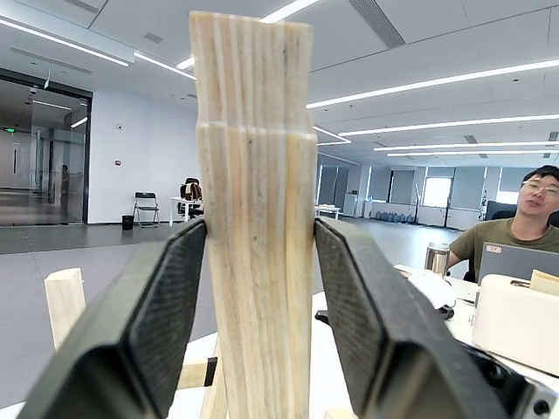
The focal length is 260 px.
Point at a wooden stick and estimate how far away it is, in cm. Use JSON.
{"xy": [257, 139], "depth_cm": 8.8}
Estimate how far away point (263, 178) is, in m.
0.090
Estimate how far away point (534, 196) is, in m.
0.946
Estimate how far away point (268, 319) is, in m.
0.103
